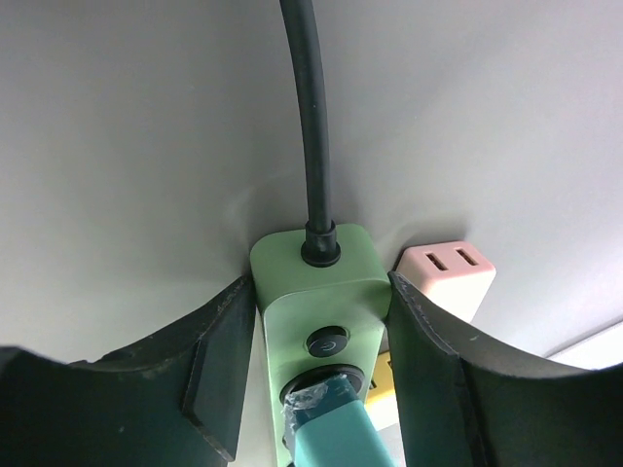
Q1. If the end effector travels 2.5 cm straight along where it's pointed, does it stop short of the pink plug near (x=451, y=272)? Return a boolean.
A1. False

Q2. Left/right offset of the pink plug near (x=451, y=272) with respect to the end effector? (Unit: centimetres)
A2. Right by 5.7 cm.

